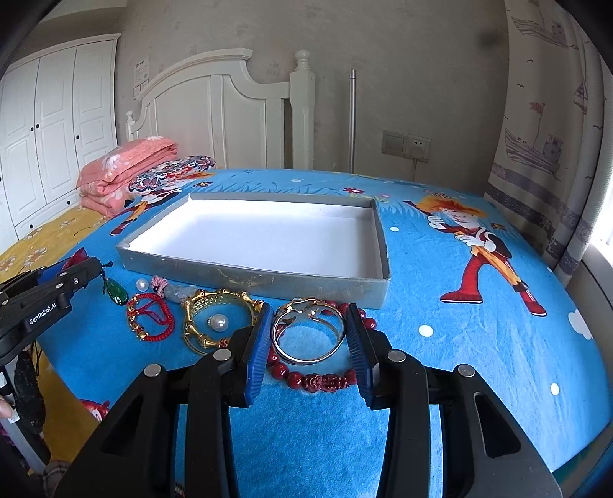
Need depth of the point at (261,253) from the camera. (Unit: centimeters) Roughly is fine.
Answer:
25 centimeters
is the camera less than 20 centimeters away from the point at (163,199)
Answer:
no
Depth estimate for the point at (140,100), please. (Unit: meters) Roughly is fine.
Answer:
1.08 meters
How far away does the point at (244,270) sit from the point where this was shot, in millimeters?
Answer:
182 millimeters
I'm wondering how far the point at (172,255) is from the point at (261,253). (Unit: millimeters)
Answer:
110 millimeters
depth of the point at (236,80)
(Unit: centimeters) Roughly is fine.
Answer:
78 centimeters
